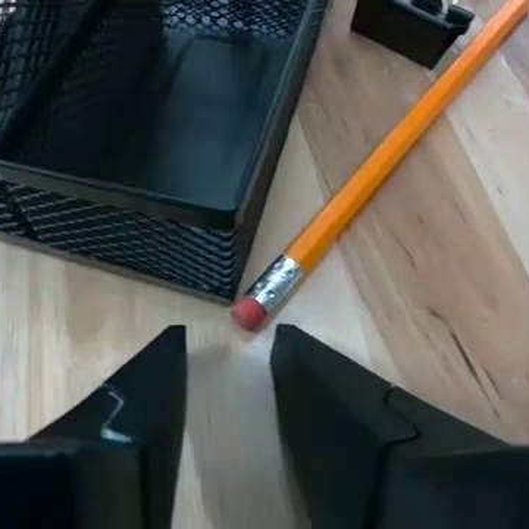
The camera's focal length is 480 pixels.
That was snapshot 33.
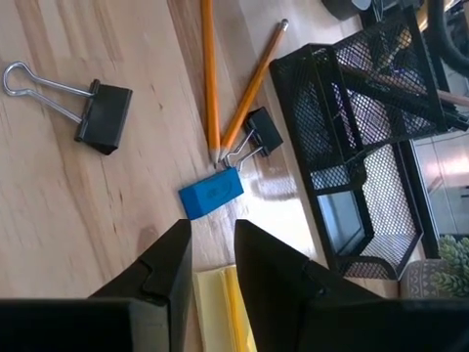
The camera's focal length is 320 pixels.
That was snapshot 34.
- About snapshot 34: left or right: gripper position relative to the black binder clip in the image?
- Right
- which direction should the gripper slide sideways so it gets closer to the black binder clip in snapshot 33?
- Right
